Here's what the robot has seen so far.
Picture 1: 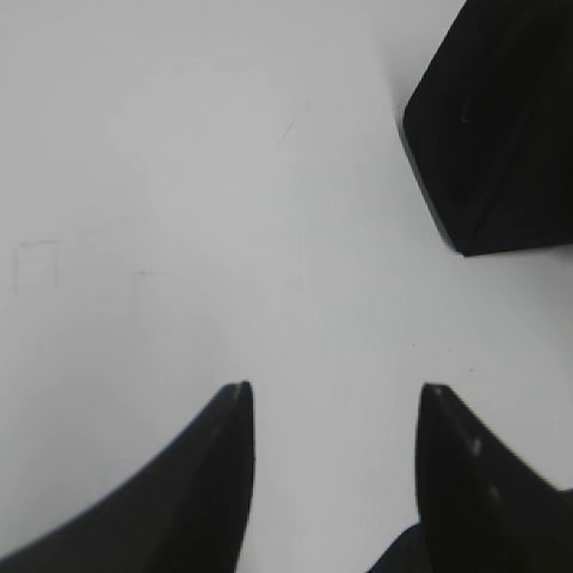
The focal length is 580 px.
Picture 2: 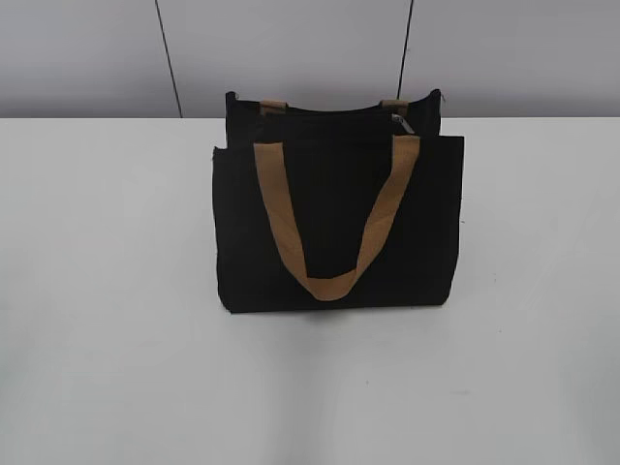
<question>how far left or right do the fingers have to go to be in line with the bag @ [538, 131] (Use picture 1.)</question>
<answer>right by 12 cm</answer>
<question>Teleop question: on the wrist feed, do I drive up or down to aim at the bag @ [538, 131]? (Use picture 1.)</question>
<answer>up</answer>
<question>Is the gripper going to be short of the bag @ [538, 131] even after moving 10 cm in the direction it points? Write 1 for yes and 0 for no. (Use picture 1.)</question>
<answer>1</answer>
